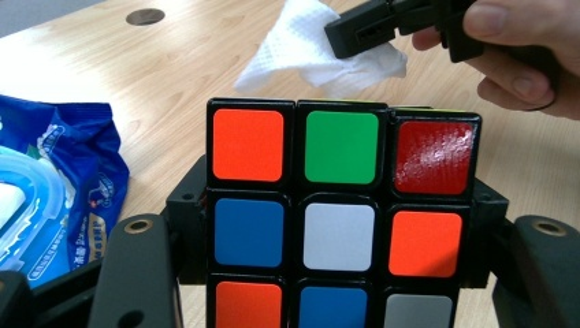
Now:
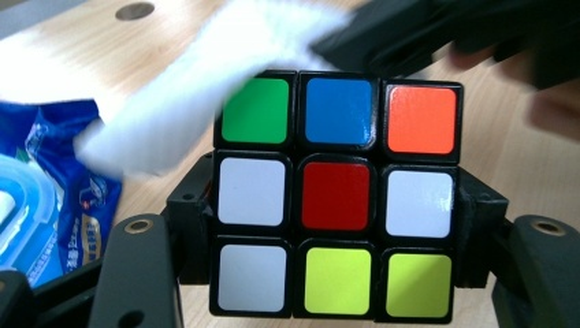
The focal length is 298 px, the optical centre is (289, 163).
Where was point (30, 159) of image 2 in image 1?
[42, 156]
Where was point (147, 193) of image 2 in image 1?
[151, 196]
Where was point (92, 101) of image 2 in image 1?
[107, 105]
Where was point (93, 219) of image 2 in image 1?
[100, 218]
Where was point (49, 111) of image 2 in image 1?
[65, 111]
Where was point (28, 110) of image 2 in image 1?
[43, 108]
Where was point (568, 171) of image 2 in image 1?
[544, 201]
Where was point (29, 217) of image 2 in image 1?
[38, 213]
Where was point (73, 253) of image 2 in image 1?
[80, 250]
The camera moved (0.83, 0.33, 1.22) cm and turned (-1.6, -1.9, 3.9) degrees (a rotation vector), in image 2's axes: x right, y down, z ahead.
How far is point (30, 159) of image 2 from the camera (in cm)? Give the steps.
Same point in image 1: (42, 156)
Lens distortion: small
Corrected for the turn = (42, 156) rotated by (1.6, 1.9, -3.9) degrees = (58, 164)
Shift in x = 58 - 30 = 28 px
Pixels from centre = 58 - 289 = -231 px
Depth = (focal length × move right - pixels from centre × move ahead) / shift = (298 × 0.83 - (-231) × 1.22) / 28 = (247.34 - (-281.82)) / 28 = 529.16 / 28 = 18.9 cm
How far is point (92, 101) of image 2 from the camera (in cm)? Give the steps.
Same point in image 1: (107, 105)
Lens distortion: small
Corrected for the turn = (107, 105) rotated by (1.6, 1.9, -3.9) degrees = (116, 110)
Shift in x = 116 - 92 = 24 px
Pixels from centre = 116 - 289 = -173 px
Depth = (focal length × move right - pixels from centre × move ahead) / shift = (298 × 0.83 - (-173) × 1.22) / 24 = (247.34 - (-211.06)) / 24 = 458.4 / 24 = 19.1 cm
